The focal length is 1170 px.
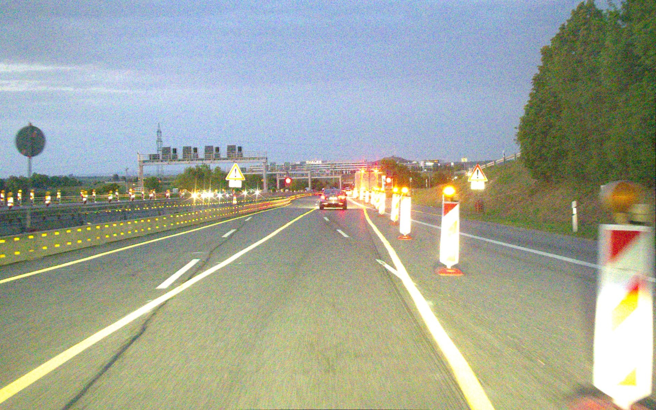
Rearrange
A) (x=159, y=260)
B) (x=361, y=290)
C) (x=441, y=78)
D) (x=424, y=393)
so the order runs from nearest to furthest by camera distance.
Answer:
(x=424, y=393) < (x=361, y=290) < (x=441, y=78) < (x=159, y=260)

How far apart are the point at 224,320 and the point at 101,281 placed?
5.78 metres

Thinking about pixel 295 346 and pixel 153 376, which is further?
pixel 295 346

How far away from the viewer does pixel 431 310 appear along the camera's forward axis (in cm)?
1424

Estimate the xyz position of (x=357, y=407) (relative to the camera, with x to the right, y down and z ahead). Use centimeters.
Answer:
(22, 143, 817)

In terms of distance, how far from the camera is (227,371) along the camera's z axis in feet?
31.3

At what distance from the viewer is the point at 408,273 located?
20222mm

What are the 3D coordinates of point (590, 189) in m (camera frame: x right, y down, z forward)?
(12.72, -0.52, 56.20)

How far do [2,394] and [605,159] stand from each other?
48.5 m

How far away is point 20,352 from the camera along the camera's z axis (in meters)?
10.5

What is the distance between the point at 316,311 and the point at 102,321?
2658 mm

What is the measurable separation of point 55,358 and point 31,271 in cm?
1043

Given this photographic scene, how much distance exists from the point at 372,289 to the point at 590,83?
4161cm

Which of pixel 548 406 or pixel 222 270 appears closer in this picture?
pixel 548 406

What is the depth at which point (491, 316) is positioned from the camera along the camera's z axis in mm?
13705

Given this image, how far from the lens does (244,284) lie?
58.9 feet

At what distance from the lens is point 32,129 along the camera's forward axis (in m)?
28.3

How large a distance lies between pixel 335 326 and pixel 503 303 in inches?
130

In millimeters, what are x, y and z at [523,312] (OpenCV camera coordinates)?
(2383, 1341, 14118)

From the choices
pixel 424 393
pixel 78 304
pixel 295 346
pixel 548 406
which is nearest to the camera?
pixel 548 406

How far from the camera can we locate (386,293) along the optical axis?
1658cm

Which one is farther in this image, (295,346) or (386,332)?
(386,332)

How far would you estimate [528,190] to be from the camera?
7500 cm
